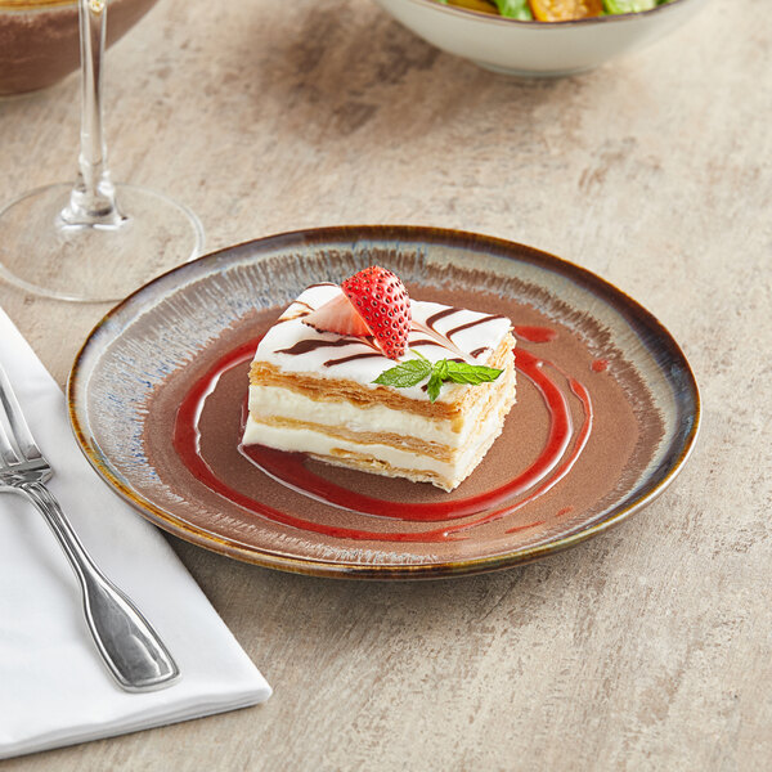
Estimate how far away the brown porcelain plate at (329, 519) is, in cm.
99.4
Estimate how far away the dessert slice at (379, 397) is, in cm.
98.4
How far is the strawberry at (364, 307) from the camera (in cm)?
97.8
